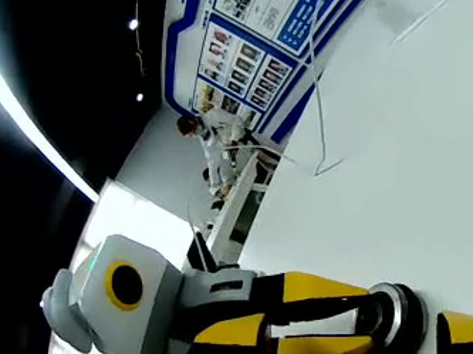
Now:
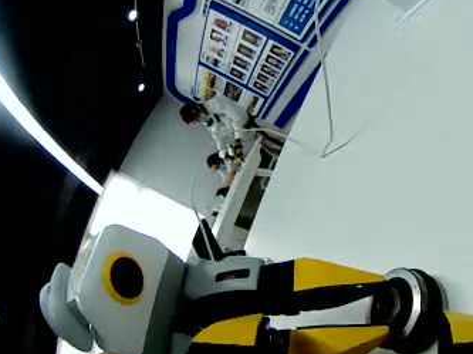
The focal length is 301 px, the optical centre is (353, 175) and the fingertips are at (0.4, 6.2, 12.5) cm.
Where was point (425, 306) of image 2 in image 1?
[406, 318]
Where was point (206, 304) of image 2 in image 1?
[201, 313]
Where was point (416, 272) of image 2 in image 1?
[398, 286]
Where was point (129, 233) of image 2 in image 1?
[130, 243]
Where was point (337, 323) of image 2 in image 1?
[324, 333]
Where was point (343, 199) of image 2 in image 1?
[333, 217]
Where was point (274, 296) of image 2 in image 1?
[266, 306]
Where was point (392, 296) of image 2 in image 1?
[376, 309]
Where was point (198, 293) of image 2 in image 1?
[193, 302]
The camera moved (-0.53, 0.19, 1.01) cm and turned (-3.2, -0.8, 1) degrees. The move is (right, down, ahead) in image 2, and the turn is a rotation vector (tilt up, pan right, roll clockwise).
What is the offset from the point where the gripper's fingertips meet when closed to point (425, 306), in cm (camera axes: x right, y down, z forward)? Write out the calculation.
Match in image 1: (406, 318)
Lens distortion: too large to triangulate
Depth by eye ≈ 11.9 cm
Right of the camera ≈ 3.1 cm
Down from the camera ≈ 5.6 cm
Offset = (right, down, depth) − fingertips = (3.1, 5.6, 11.9) − (0.4, 6.2, 12.5) = (2.7, -0.6, -0.6) cm
If I closed now, would that point be between the fingertips? maybe
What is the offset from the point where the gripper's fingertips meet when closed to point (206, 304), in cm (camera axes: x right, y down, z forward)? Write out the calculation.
Match in image 1: (201, 313)
Lens distortion: too large to triangulate
Depth by eye ≈ 14.9 cm
Right of the camera ≈ -8.6 cm
Down from the camera ≈ 7.5 cm
Offset = (right, down, depth) − fingertips = (-8.6, 7.5, 14.9) − (0.4, 6.2, 12.5) = (-9.0, 1.3, 2.4) cm
If I closed now, would that point be between the fingertips? no
